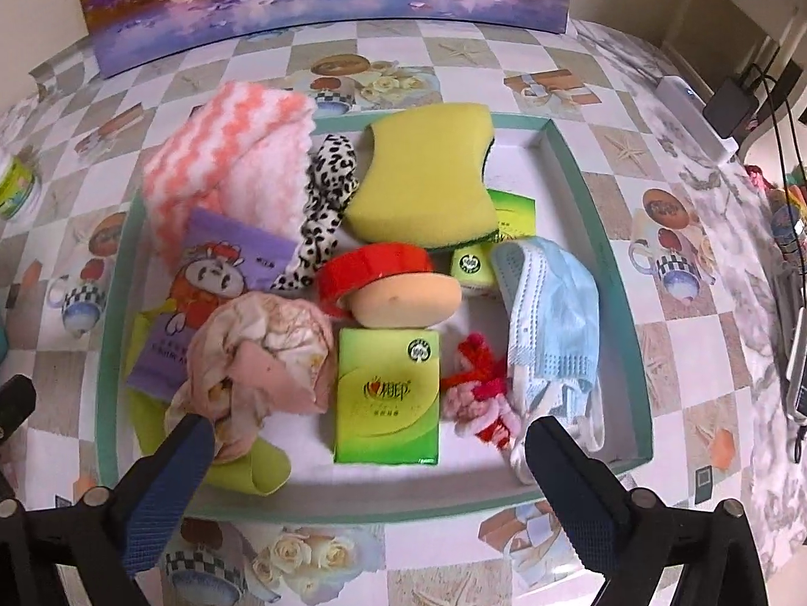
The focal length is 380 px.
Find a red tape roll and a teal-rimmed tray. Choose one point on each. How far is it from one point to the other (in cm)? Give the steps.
Red tape roll: at (375, 268), depth ≈ 15.7 cm
Teal-rimmed tray: at (603, 267), depth ≈ 19.1 cm
Offset across the image ≈ 13.8 cm
Depth offset = 19.1 - 15.7 = 3.4 cm
Straight-line distance = √(offset across the image² + depth offset²) = √(13.8² + 3.4²) = 14.2 cm
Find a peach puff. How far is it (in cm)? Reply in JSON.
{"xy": [403, 301], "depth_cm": 16.2}
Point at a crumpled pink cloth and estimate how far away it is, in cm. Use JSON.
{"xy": [263, 359], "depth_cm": 15.7}
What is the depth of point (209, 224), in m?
0.185
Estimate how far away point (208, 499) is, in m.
0.166
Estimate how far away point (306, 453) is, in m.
0.181
